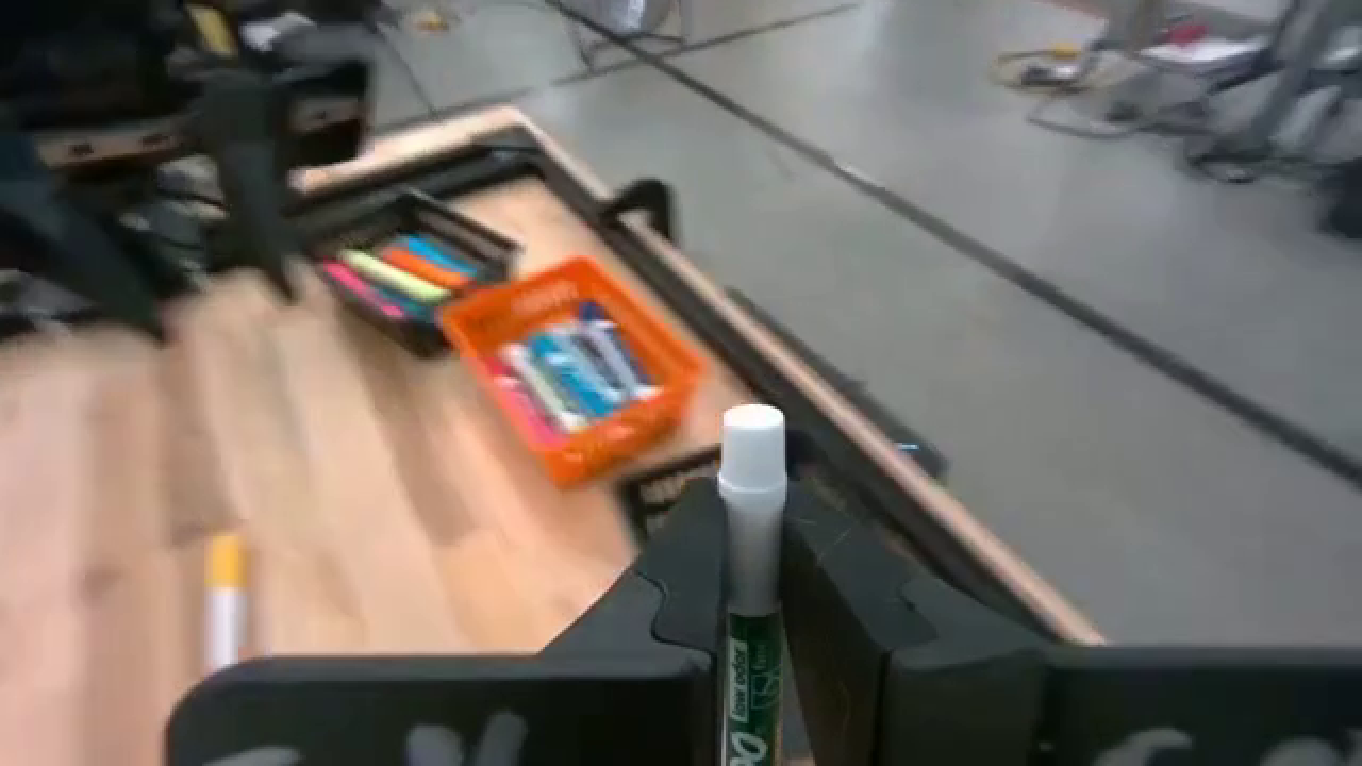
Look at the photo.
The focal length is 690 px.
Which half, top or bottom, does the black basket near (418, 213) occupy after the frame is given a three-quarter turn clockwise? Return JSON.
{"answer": "bottom"}
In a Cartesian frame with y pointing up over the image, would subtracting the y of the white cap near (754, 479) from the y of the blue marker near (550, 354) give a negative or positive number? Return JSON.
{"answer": "positive"}
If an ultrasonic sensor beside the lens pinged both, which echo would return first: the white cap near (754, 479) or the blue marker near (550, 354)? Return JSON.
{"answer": "the white cap"}
